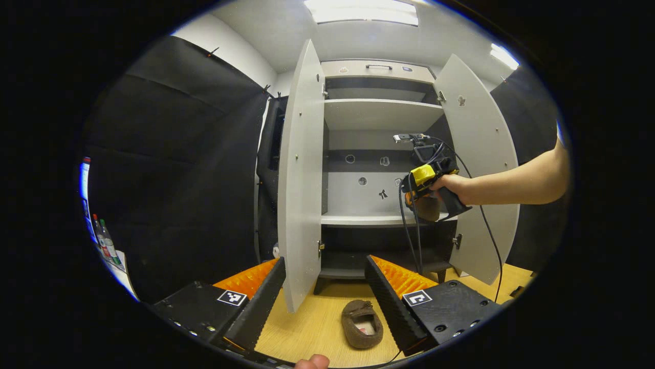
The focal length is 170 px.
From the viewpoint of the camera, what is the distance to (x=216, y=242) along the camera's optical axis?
0.755 metres

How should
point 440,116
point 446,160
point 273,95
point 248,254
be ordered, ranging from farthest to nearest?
point 273,95 > point 248,254 > point 440,116 > point 446,160

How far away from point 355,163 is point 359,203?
216 mm

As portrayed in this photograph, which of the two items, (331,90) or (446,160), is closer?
(446,160)

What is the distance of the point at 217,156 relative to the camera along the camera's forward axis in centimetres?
77.2

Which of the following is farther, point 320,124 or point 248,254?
point 248,254

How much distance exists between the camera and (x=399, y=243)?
2.077ft

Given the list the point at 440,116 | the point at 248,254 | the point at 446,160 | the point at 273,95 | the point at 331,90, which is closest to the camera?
the point at 446,160

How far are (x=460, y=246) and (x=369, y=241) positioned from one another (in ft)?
1.286

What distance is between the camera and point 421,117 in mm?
543

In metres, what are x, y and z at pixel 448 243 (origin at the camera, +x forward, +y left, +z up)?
(0.426, -0.424, -0.226)

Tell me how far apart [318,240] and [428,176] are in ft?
1.102

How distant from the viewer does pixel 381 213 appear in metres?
0.730

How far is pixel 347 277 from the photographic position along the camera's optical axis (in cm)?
41.2

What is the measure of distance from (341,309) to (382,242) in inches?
15.05

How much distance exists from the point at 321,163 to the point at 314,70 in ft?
1.097

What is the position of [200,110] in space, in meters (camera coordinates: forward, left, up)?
(0.581, 0.676, 0.459)

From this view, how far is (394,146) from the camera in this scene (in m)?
0.734

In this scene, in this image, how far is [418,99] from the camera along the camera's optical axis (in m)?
0.600

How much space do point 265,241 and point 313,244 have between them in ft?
2.863

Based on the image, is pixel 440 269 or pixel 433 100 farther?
pixel 433 100

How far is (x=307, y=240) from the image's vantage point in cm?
33.4

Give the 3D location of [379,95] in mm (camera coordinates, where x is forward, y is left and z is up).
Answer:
(628, -247, 489)
